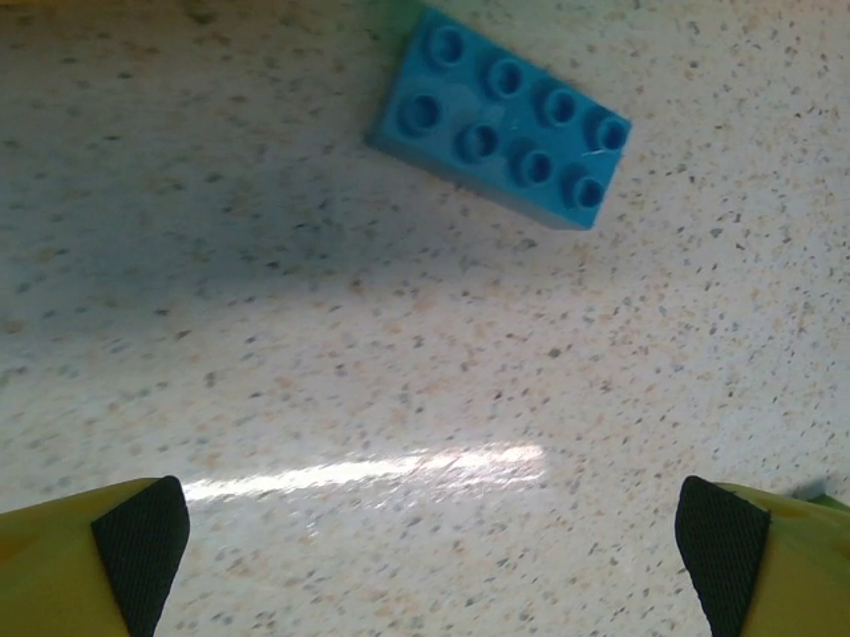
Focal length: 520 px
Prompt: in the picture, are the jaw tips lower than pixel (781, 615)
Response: No.

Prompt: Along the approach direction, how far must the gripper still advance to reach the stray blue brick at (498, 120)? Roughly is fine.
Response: Around 0.07 m forward.

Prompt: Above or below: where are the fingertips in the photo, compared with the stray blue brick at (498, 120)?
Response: In the photo, the fingertips are below the stray blue brick at (498, 120).

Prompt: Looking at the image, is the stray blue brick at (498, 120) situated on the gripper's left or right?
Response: The answer is right.

